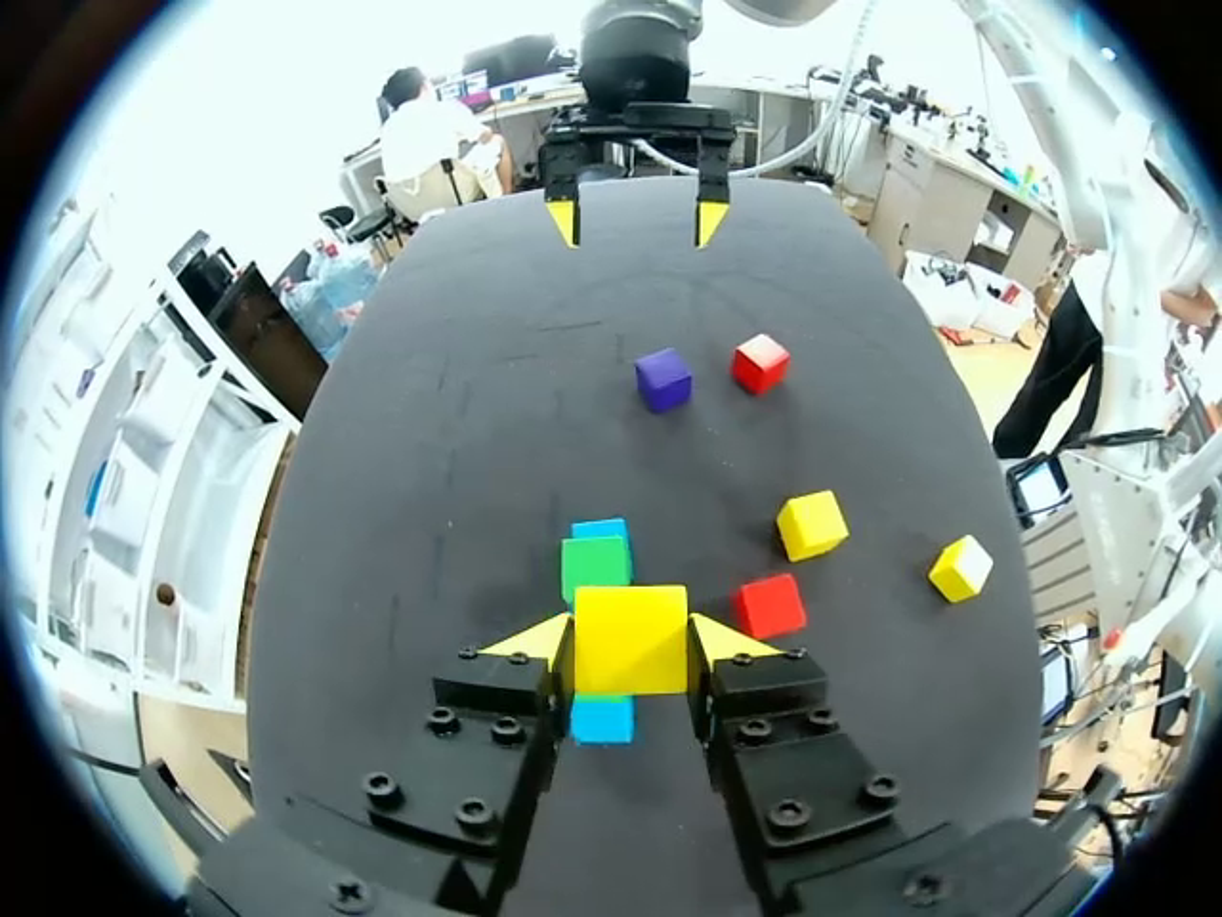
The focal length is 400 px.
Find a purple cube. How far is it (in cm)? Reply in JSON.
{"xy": [663, 377], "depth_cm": 27.7}
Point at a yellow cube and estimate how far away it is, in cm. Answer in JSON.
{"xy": [812, 524], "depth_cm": 21.7}
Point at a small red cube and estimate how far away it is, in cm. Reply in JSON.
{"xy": [770, 610], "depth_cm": 19.7}
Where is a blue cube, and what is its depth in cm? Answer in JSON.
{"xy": [600, 721], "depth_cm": 17.3}
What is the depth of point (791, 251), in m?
0.397
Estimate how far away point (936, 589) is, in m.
0.214
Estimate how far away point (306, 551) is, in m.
0.264
